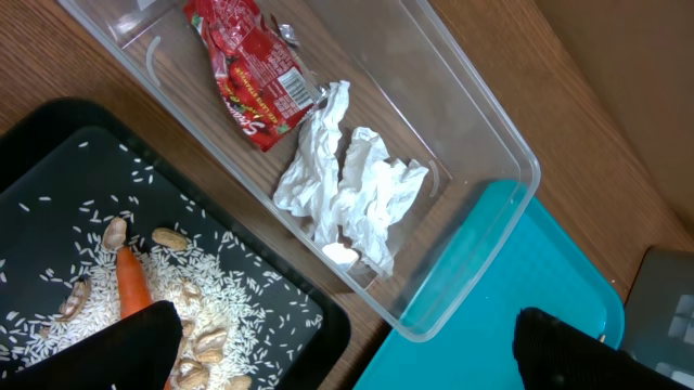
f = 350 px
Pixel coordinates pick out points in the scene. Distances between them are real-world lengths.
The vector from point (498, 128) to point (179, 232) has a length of 0.27 meters.
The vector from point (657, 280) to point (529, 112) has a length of 0.30 meters.
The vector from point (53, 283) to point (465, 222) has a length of 0.36 meters.
